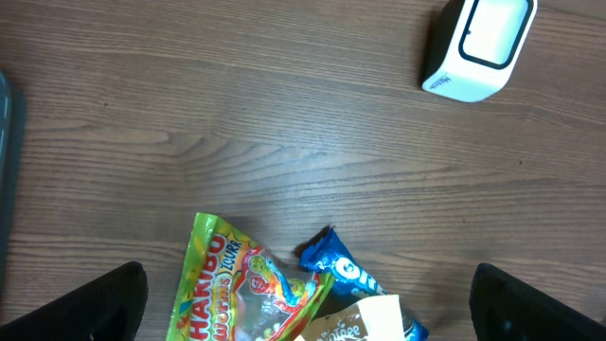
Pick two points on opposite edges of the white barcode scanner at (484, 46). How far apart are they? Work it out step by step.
Physical size ≈ 10.0 cm
Opposite edges: (434, 35), (518, 55)
Apparent size = √((518 - 434)² + (55 - 35)²) = 86 px
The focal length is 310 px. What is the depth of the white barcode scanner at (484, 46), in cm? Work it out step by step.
Depth = focal length · physical size / apparent size = 310 · 10.0 / 86 = 36.0 cm
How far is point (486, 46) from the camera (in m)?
0.35
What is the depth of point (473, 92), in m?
0.39
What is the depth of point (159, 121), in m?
0.35
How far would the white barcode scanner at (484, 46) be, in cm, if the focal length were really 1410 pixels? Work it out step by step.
Depth = focal length · physical size / apparent size = 1410 · 10.0 / 86 = 164.0 cm
